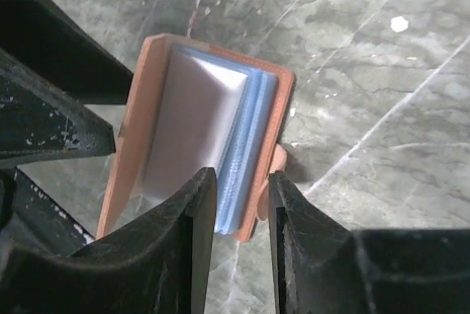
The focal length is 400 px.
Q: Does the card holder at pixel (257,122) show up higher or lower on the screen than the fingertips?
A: higher
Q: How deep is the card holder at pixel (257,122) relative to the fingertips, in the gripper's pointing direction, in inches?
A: 2.1 inches
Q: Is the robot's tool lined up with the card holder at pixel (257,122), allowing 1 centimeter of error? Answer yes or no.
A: no
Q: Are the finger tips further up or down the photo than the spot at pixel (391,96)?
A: down
